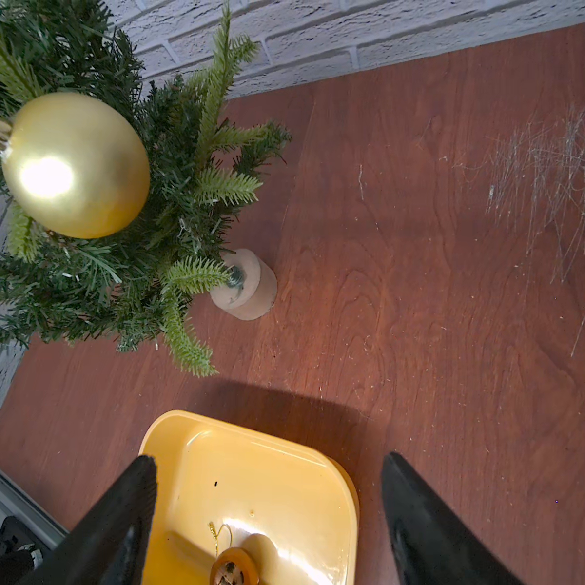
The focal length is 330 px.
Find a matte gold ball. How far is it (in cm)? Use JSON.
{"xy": [75, 161], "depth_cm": 12.7}
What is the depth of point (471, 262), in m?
0.33
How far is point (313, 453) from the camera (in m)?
0.29
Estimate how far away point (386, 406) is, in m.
0.33
